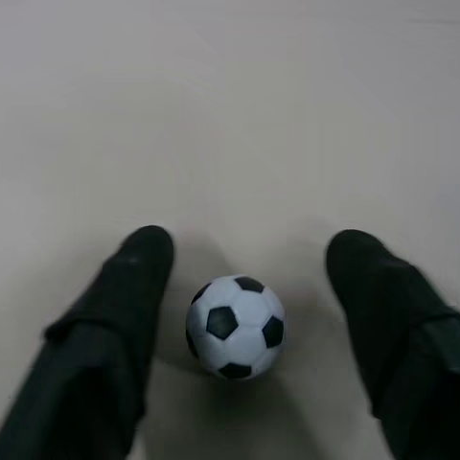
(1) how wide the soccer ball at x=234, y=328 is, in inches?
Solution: 0.9 in
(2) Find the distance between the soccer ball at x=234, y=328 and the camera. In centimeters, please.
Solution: 8.2 cm
